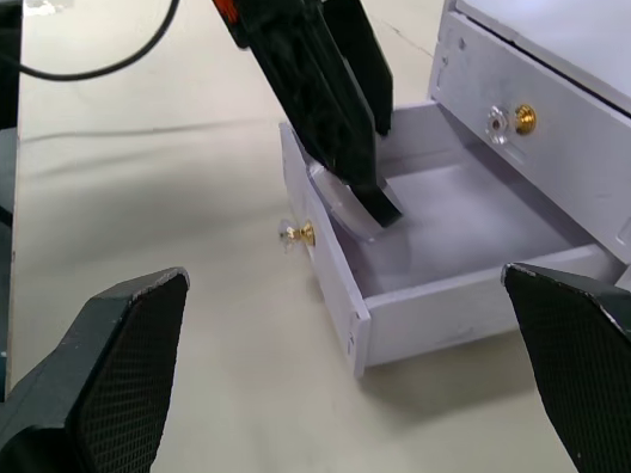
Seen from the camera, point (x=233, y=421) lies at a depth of 20.5 centimeters.
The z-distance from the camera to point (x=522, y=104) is 21.7 centimeters.
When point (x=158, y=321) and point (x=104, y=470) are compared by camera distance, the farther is point (x=158, y=321).
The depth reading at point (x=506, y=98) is 22.7 centimeters.
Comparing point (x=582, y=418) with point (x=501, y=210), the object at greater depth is point (x=501, y=210).
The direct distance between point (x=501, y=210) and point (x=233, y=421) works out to 19.1 centimeters.
